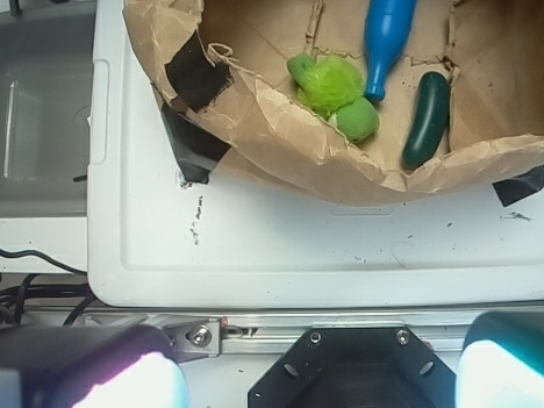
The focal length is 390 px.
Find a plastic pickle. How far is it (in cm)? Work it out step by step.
Position in the image: (428, 119)
Opposite edges: (413, 119), (447, 127)
Size in pixels = √((447 − 413)² + (127 − 119)²) = 35 px
Actual size ≈ 2.5 cm
Distance = focal length × actual size ÷ size in pixels = 390 × 2.5 ÷ 35 = 27.9 cm
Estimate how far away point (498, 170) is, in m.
0.160
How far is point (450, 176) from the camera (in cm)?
15.5
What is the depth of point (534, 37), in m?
0.266
